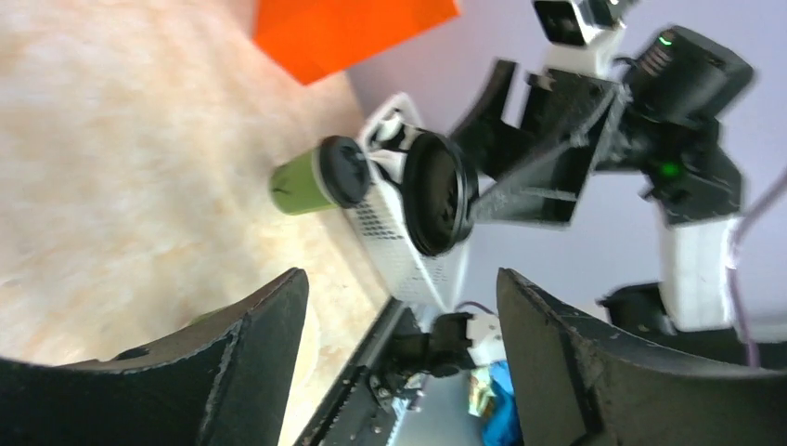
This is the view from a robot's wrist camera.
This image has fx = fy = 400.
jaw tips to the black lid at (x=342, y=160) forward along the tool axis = 0.280 m.
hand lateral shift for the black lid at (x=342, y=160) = Left: 0.068 m.
